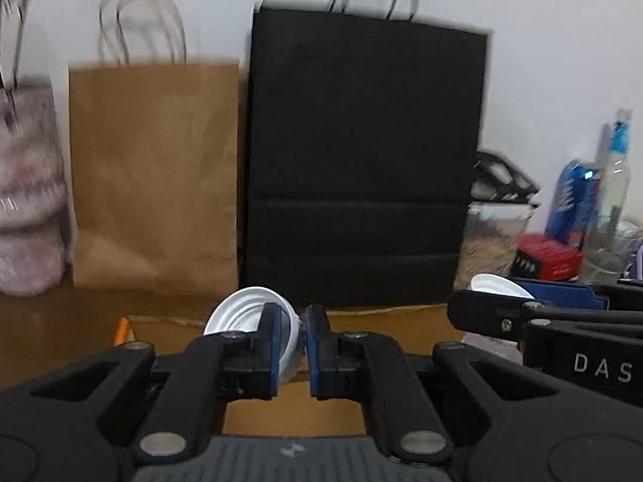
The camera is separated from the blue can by 0.604 meters.
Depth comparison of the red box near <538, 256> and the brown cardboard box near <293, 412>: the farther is the red box.
